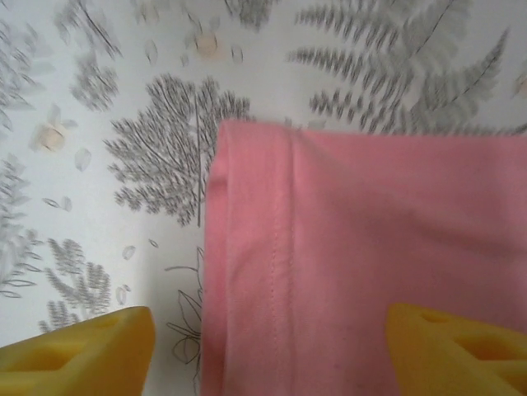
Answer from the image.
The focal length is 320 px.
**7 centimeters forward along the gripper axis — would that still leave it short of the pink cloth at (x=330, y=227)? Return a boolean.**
False

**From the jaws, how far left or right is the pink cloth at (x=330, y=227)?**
0.9 inches right or so.

